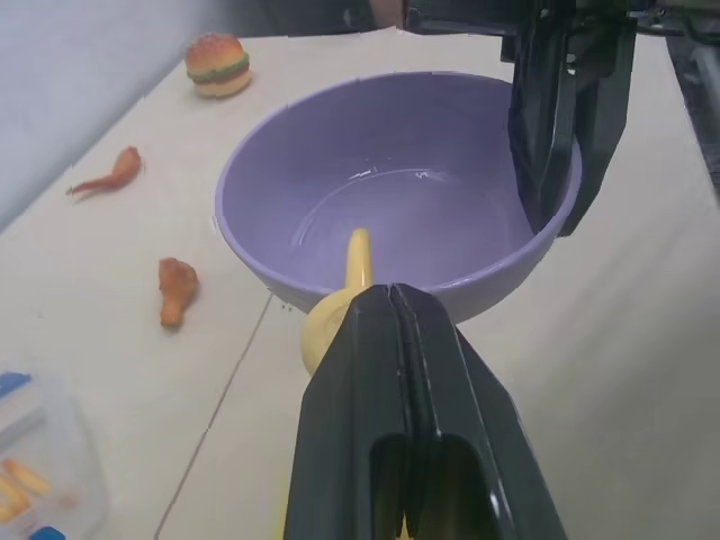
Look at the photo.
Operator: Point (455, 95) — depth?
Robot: Its depth is about 182 millimeters.
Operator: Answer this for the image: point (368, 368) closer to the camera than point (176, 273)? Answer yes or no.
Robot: Yes
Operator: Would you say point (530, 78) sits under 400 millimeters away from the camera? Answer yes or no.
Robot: Yes
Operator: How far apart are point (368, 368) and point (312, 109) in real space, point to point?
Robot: About 167 millimeters, straight-line.
